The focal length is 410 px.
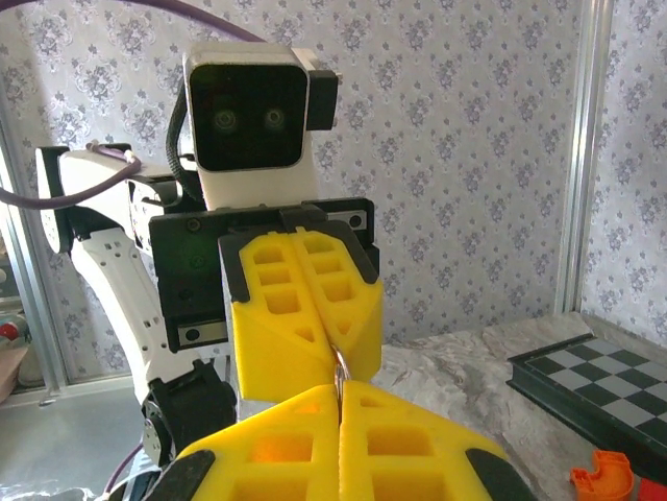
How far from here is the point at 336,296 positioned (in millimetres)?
135

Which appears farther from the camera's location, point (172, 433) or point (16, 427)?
point (16, 427)

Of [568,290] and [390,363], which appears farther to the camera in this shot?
[568,290]

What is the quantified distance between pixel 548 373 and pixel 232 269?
58.1 centimetres

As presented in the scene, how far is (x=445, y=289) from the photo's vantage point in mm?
840

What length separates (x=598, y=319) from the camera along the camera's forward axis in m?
0.830

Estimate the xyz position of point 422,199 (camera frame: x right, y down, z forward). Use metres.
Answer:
(0.168, -0.098, 0.781)

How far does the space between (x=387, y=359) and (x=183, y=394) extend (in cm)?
39.8

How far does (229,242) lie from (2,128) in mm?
651

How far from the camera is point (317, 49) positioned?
2.207ft

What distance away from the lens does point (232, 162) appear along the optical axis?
0.165 m

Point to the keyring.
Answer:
(340, 364)

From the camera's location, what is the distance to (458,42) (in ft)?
2.373

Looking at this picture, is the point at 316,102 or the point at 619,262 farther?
the point at 619,262

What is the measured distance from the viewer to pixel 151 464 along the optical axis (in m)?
0.508

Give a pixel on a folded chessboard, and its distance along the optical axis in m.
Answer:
[596, 384], 0.544 m

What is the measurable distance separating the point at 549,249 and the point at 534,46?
1.348 ft

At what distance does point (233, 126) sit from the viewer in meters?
0.155

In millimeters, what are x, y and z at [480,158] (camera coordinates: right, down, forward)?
(284, -180, 789)
